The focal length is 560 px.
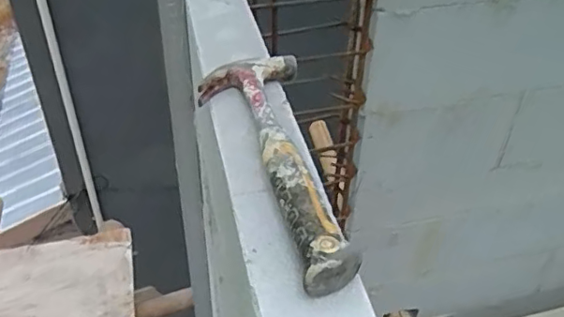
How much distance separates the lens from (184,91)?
86.2 centimetres

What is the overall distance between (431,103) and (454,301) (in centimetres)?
71.3

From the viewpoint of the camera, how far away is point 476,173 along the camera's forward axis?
122.6 cm

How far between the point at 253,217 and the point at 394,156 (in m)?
0.754

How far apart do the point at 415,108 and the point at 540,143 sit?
0.347m

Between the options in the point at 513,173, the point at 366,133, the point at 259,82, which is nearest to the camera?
the point at 259,82

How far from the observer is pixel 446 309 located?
1.546m

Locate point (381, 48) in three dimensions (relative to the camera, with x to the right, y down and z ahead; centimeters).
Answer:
(17.5, -19.3, 97.7)

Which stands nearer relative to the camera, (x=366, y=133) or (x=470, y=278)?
(x=366, y=133)

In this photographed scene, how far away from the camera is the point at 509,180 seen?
1266mm

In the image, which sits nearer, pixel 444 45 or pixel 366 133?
pixel 444 45

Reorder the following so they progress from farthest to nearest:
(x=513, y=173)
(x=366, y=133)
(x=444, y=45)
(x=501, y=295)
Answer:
1. (x=501, y=295)
2. (x=513, y=173)
3. (x=366, y=133)
4. (x=444, y=45)

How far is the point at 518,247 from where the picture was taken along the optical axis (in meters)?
1.429

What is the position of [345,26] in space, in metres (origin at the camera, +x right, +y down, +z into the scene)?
(0.113, -0.236, 1.000)

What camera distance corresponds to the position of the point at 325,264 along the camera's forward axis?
34.0cm

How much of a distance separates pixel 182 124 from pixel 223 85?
1.298 ft

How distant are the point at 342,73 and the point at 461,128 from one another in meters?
0.268

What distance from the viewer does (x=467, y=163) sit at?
119.6cm

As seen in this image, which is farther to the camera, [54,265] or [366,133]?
[54,265]

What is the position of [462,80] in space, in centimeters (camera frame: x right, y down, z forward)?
(33.4, -14.5, 103.3)

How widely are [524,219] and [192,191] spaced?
2.745ft

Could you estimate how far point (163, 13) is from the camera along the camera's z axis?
2.567 feet

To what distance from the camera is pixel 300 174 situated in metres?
0.410
